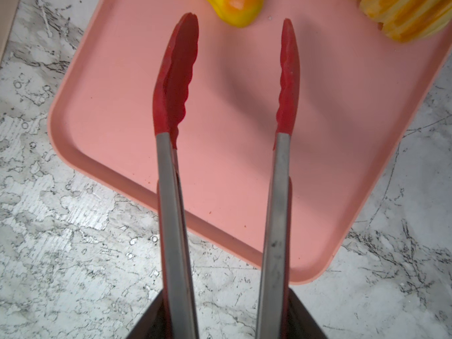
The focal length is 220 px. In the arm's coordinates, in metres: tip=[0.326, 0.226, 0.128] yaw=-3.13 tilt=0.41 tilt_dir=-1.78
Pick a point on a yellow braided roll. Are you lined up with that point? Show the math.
Yellow braided roll: pixel (414, 10)
Where the gripper would land: (213, 224)
Error right in the image ≈ 0.151 m
Error up in the image ≈ 0.161 m
Image right, in the arm's axes = (cos(yaw), sin(yaw)) = (cos(-3.13), sin(-3.13)) = (-1.000, -0.012)
Image up, in the arm's axes = (-sin(yaw), cos(yaw)) = (0.012, -1.000)
Move = error right · image right + error up · image up = 0.151 · (-1.000, -0.012) + 0.161 · (0.012, -1.000) = (-0.149, -0.163) m
New position = tip + move = (0.326, 0.226) + (-0.149, -0.163) = (0.177, 0.063) m
Length of the move = √((-0.149)² + (-0.163)²) = 0.221 m
Lined up (within 0.02 m)? 0.221 ≥ 0.02, so no
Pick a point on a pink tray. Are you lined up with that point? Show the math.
Pink tray: pixel (367, 77)
Where the gripper would land: (213, 224)
Error right in the image ≈ 0.141 m
Error up in the image ≈ 0.125 m
Image right, in the arm's axes = (cos(yaw), sin(yaw)) = (cos(-3.13), sin(-3.13)) = (-1.000, -0.012)
Image up, in the arm's axes = (-sin(yaw), cos(yaw)) = (0.012, -1.000)
Move = error right · image right + error up · image up = 0.141 · (-1.000, -0.012) + 0.125 · (0.012, -1.000) = (-0.139, -0.127) m
New position = tip + move = (0.326, 0.226) + (-0.139, -0.127) = (0.187, 0.099) m
Length of the move = √((-0.139)² + (-0.127)²) = 0.188 m
Lined up (within 0.02 m)? 0.188 ≥ 0.02, so no
